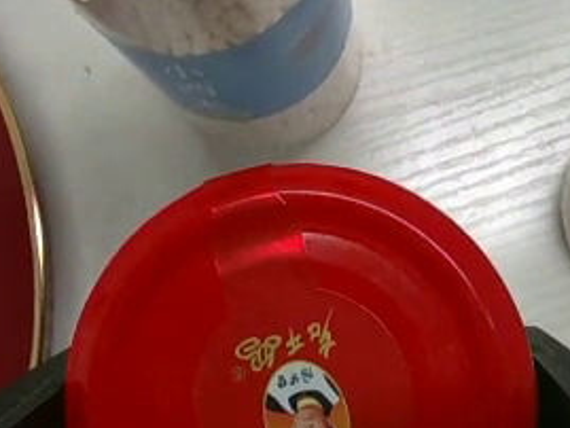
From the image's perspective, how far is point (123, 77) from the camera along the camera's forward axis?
270 millimetres

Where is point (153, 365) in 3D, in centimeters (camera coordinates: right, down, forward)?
(-1.7, 2.0, 11.3)

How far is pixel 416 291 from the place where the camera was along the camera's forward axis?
4.39 inches

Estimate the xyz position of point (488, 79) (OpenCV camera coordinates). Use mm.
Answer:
(62, -41, 252)

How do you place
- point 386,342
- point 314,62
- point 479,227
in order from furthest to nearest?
point 479,227, point 314,62, point 386,342

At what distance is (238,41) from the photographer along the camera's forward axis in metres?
0.168

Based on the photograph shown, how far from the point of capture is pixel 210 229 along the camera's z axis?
0.377 ft

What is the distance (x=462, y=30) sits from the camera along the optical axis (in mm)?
256

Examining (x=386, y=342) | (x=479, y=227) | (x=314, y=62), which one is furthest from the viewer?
(x=479, y=227)

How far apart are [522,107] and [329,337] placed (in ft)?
0.527

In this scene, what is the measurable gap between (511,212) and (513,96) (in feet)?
0.118

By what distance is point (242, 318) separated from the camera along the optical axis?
113mm

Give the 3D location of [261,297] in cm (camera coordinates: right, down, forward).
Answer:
(-0.3, 1.1, 11.3)

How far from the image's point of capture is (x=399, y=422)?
0.108m

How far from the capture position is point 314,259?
0.373ft

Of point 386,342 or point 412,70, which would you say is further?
point 412,70

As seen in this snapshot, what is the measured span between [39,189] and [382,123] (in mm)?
103

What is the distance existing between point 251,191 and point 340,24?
9.7 centimetres

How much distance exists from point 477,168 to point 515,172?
11 mm

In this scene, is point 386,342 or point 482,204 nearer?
point 386,342

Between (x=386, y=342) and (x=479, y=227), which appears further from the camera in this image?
(x=479, y=227)

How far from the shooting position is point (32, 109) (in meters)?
0.273
